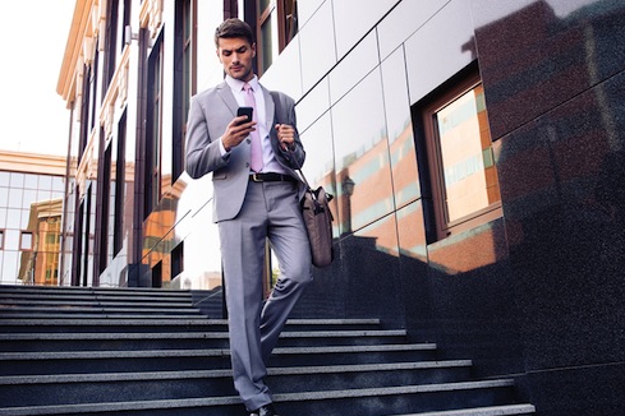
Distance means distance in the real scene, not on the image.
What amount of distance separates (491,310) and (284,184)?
85.8 inches

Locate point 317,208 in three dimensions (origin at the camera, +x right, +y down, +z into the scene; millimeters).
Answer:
(27, 3, 3602)

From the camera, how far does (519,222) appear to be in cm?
431

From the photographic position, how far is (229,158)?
3.55 meters

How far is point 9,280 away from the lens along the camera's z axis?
46.9 metres

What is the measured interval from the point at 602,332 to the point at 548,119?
1.29 m

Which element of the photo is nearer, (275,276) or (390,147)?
(390,147)

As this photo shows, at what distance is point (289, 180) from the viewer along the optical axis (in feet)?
12.0

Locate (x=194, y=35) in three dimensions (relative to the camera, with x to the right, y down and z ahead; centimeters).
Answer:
(-255, -375, 1473)

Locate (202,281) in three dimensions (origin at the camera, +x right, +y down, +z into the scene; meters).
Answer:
(-1.94, 1.29, 12.09)

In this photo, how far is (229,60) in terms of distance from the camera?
3.66m

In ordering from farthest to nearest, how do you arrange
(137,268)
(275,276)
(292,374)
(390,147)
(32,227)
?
(32,227) → (137,268) → (275,276) → (390,147) → (292,374)

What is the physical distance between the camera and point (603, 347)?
11.9ft

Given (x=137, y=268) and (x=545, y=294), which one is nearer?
(x=545, y=294)

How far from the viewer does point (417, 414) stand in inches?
159

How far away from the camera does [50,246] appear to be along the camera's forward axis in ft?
143

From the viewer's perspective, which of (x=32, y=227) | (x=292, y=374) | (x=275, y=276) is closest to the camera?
(x=292, y=374)

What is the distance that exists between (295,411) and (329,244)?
3.33ft

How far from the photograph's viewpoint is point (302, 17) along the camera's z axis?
8.96m

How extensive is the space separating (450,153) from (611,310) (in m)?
2.54

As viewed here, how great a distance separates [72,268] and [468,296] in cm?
2473

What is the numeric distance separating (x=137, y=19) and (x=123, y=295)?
13.1 metres

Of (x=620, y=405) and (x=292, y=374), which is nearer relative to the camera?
(x=620, y=405)
